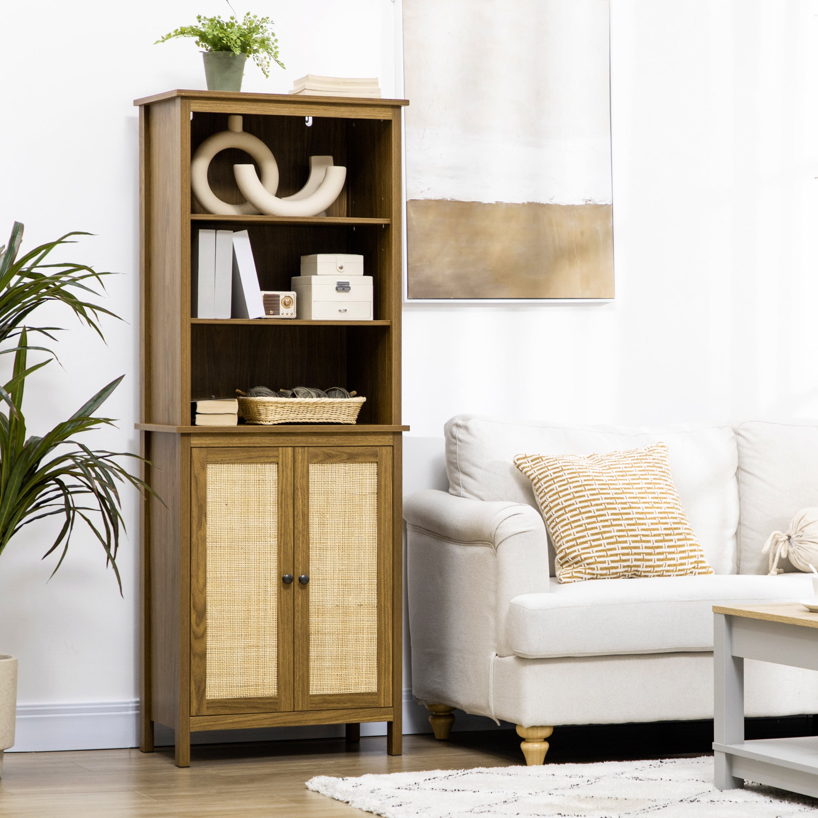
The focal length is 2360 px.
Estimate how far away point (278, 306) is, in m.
6.57
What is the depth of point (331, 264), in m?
6.65
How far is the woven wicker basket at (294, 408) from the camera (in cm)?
650.8
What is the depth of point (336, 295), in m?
6.60
